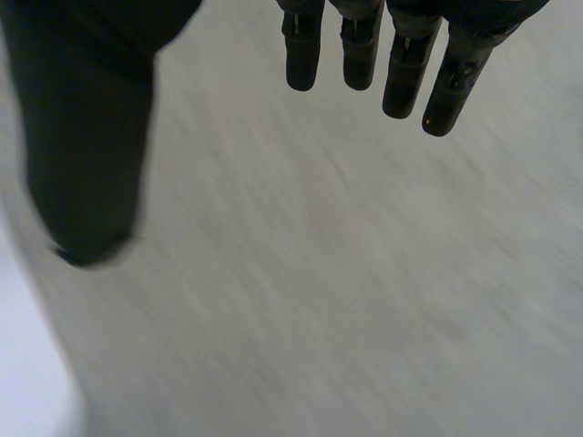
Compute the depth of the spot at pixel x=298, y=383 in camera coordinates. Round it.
approximately 56 cm
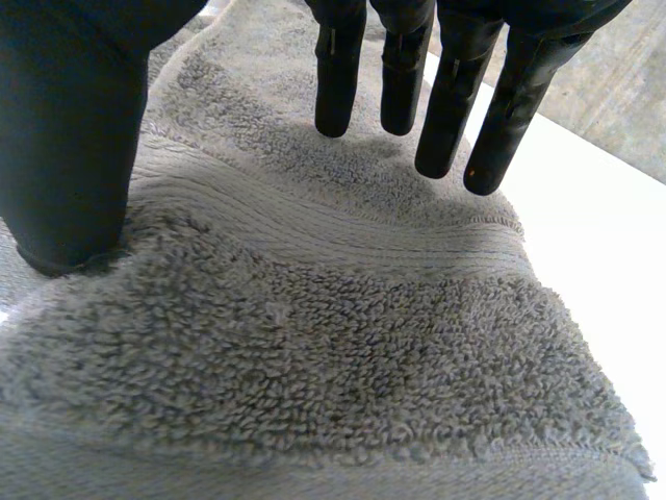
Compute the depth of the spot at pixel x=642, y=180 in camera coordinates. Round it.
approximately 46 cm
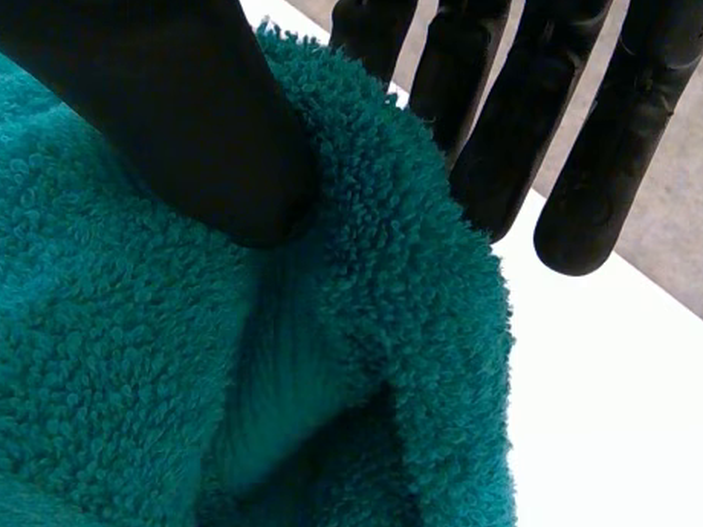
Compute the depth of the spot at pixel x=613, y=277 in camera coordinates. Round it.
approximately 58 cm
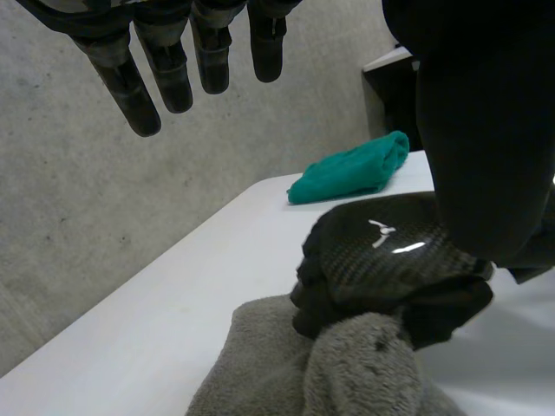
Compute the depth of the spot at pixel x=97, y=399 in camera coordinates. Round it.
approximately 39 cm
